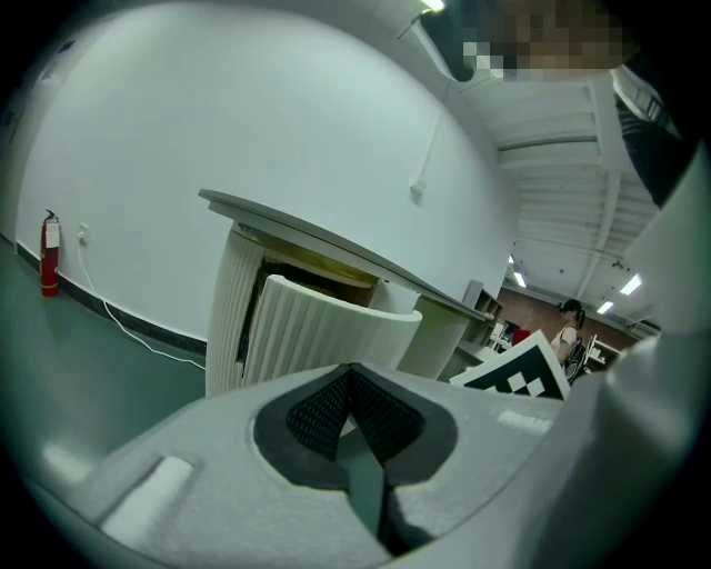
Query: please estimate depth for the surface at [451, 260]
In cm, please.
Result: Close to 125.1 cm.
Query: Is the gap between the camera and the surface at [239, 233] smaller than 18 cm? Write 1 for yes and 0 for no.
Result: 0
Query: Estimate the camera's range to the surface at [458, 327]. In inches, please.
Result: It's roughly 27.0 in from the lens.
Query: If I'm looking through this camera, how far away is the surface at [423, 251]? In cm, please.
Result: It's roughly 108.7 cm from the lens.
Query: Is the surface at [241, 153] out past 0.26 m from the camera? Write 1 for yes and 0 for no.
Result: 1
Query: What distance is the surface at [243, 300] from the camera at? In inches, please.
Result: Somewhere near 9.9 in.
